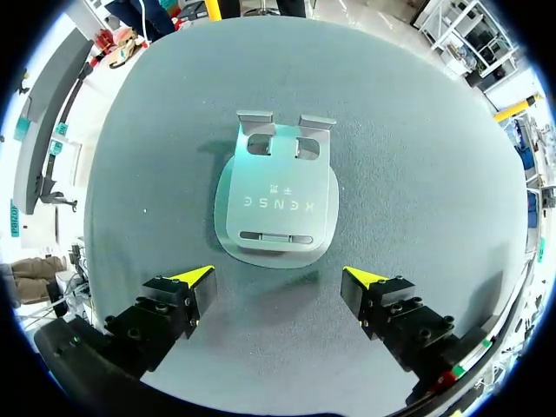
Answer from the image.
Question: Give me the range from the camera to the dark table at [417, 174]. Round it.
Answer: approximately 13 cm

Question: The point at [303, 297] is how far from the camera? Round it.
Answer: approximately 12 cm

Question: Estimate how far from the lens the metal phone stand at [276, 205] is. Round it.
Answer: approximately 10 cm

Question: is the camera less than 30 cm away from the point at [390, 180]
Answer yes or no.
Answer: yes

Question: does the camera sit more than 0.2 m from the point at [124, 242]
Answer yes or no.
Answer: no

